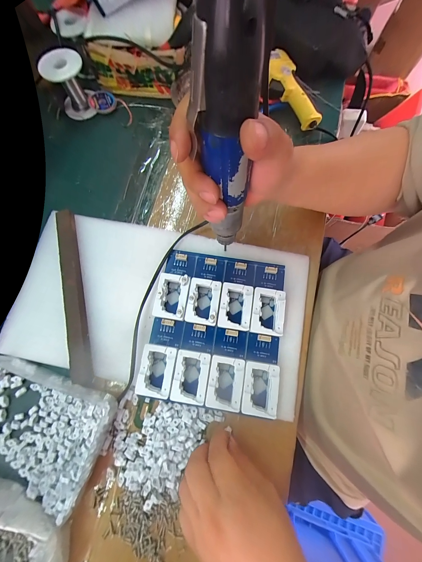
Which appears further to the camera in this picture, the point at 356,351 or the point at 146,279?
the point at 146,279

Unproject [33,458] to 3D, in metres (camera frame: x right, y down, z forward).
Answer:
(-0.206, 0.206, 0.264)

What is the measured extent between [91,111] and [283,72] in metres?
0.328

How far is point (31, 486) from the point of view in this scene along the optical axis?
0.813ft

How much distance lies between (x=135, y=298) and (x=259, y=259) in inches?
7.05

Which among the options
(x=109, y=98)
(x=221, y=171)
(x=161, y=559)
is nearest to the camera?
(x=221, y=171)

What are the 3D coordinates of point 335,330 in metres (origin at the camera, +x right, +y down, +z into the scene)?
(0.154, 0.061, 0.281)

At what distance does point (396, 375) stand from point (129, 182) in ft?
1.388

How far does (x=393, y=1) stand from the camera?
39.72 inches

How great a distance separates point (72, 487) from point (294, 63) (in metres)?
0.668

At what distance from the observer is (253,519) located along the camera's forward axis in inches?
7.30

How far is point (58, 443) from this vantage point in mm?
266

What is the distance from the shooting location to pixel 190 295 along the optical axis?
0.936ft

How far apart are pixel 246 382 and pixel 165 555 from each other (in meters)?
0.200

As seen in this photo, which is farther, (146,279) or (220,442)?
(146,279)

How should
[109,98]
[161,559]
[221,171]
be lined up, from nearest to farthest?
[221,171]
[161,559]
[109,98]

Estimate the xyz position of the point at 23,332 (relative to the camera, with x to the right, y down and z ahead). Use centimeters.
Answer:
(-24.7, 6.9, 30.0)

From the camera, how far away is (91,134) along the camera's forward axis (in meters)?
0.391

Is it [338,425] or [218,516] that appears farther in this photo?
[338,425]

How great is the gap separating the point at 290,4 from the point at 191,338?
1.793 ft

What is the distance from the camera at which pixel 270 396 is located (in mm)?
259

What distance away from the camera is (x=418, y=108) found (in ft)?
2.006

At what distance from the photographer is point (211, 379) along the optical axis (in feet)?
0.866
